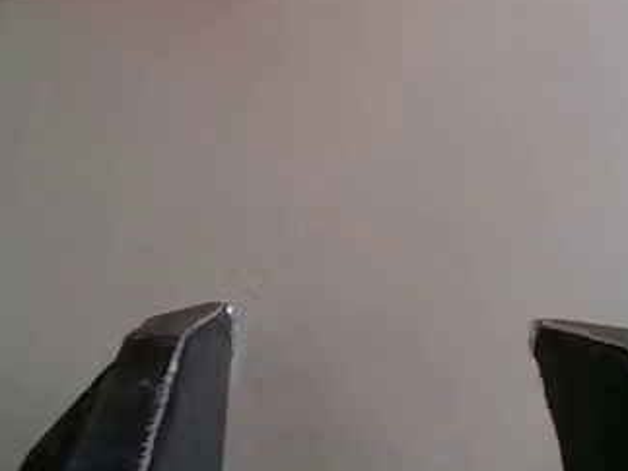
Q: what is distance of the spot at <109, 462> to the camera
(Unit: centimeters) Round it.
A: 6 cm.
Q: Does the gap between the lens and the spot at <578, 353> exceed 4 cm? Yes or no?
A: Yes.
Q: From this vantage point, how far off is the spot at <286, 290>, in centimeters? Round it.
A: 13 cm.
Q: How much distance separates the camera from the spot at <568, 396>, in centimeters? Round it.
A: 9 cm.
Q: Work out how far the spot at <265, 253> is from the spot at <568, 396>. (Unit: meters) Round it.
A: 0.06 m.
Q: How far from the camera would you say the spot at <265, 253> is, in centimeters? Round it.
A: 14 cm.
